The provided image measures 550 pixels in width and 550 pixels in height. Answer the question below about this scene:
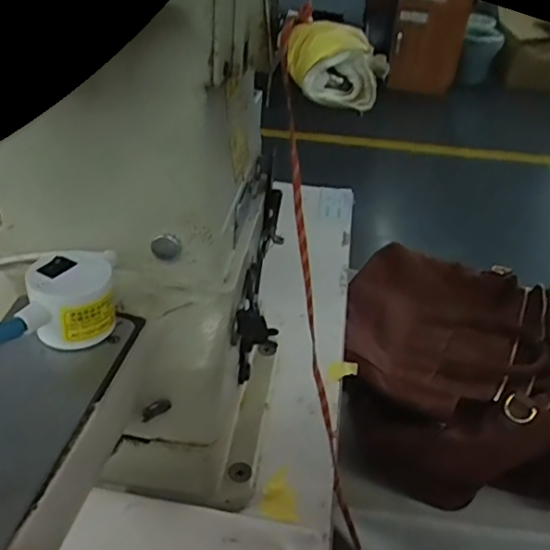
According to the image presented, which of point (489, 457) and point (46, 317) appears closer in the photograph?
point (46, 317)

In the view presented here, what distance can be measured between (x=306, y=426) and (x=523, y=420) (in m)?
0.262

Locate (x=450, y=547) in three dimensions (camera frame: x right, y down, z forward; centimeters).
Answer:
(19.3, 30.1, 64.3)

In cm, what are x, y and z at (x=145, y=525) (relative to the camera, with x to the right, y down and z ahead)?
(-7.4, 14.4, 33.5)

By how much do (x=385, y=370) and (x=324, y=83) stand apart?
45.9 centimetres

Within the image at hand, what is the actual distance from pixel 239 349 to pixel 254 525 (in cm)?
11.0

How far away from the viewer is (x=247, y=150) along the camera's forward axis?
34.3 centimetres

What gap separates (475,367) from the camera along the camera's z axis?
665 millimetres

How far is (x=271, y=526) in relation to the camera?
34.1cm

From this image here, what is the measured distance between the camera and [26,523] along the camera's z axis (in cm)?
19.9

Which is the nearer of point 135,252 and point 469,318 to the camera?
point 135,252

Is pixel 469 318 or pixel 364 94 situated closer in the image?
pixel 364 94

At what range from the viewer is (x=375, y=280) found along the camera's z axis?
0.780 m

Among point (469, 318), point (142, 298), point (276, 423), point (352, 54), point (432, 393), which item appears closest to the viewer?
point (352, 54)

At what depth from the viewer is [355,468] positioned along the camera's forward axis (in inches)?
25.06

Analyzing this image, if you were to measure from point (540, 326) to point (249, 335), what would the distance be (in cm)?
47.7

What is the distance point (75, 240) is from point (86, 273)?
47 mm

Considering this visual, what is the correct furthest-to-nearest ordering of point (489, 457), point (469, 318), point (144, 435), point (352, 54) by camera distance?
point (469, 318)
point (489, 457)
point (144, 435)
point (352, 54)

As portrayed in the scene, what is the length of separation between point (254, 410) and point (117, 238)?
0.620ft

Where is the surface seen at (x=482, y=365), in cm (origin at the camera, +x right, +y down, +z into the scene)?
(23.7, 10.3, 66.4)

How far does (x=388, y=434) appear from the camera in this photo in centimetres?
62.2

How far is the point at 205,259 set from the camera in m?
0.297

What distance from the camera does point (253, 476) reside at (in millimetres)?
391
